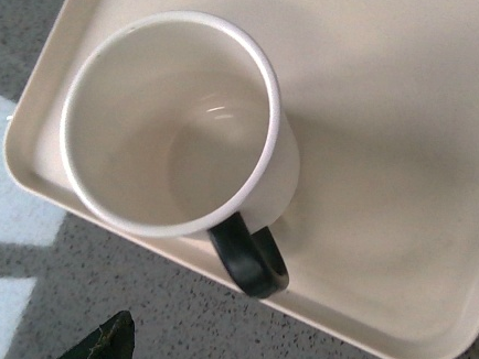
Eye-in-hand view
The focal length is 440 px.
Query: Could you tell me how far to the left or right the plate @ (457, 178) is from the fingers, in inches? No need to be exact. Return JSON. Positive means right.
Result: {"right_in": 3}
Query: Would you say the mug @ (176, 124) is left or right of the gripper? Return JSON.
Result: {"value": "left"}
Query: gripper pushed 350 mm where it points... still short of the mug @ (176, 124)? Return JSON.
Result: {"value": false}
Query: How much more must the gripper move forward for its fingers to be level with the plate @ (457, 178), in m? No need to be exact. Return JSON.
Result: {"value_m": 0.14}
